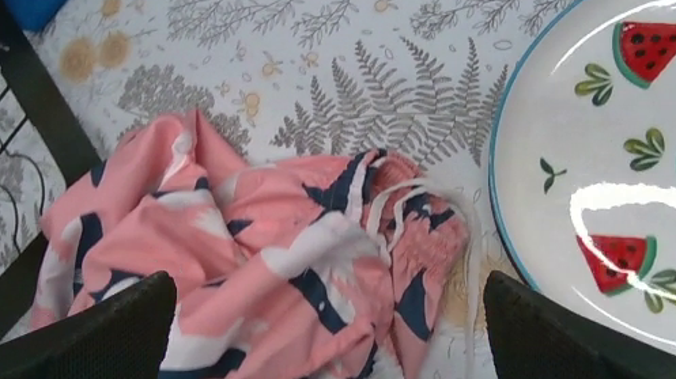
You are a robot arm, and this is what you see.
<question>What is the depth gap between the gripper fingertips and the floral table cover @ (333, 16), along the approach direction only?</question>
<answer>24.8 cm.</answer>
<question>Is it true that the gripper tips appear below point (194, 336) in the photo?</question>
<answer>No.</answer>
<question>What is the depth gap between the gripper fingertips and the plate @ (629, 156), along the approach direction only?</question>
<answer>11.4 cm.</answer>
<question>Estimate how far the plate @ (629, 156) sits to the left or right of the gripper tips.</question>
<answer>15.1 cm right.</answer>
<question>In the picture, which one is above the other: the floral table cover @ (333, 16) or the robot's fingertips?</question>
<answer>The floral table cover @ (333, 16).</answer>
